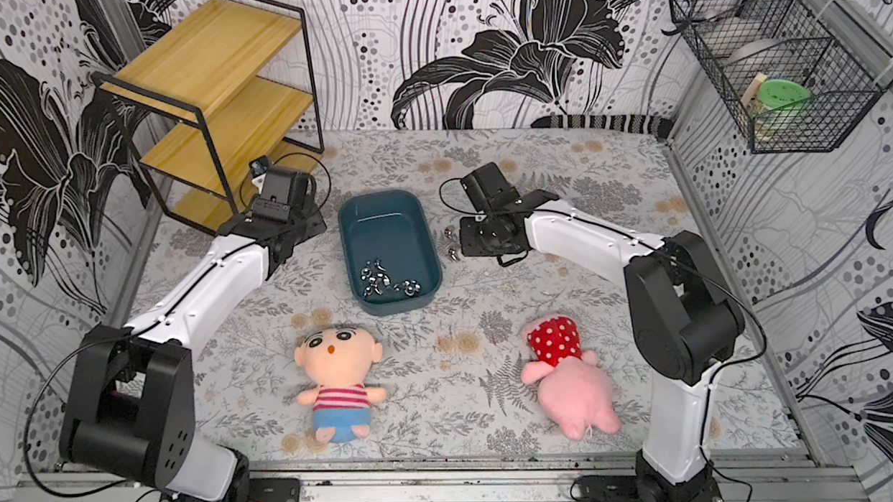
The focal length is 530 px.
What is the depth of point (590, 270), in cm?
61.5
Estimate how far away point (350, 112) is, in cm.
123.5
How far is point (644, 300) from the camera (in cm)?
51.9
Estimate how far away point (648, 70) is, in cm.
115.4
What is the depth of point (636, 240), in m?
0.571
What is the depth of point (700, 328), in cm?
53.3
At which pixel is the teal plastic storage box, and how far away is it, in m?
(392, 232), 1.047 m
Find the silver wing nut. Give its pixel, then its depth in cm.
(447, 231), 104.5 cm
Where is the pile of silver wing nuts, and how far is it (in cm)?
(375, 281), 97.9 cm
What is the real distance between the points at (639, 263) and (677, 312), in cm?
5.7
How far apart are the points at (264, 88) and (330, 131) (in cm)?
22.9
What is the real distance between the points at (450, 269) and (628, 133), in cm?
57.3
